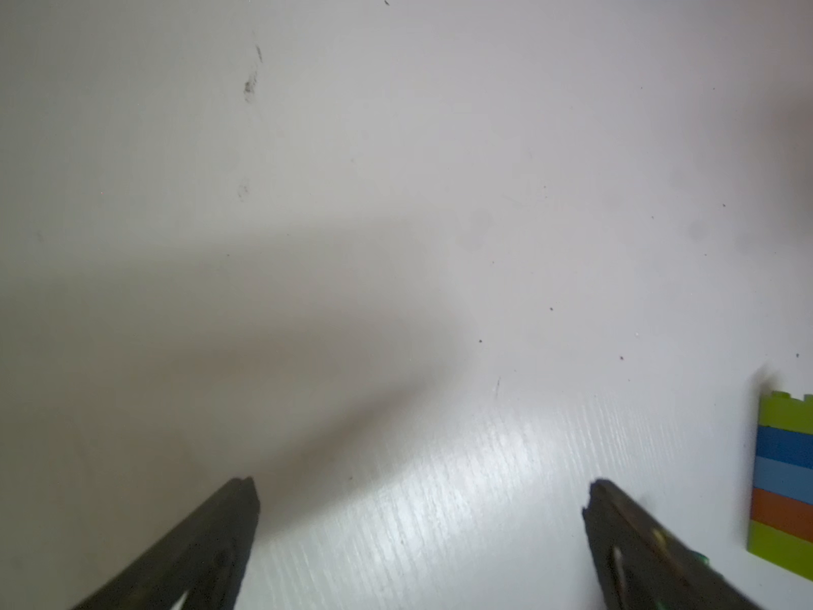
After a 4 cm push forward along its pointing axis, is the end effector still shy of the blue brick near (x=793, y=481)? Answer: yes
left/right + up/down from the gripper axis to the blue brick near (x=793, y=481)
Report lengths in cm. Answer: right: 23.1 / down: 9.9
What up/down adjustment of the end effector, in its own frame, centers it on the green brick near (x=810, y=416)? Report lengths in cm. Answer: down: 6.8
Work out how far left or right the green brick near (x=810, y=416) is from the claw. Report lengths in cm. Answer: right: 24.5
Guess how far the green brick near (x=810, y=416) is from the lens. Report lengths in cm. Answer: 21.4
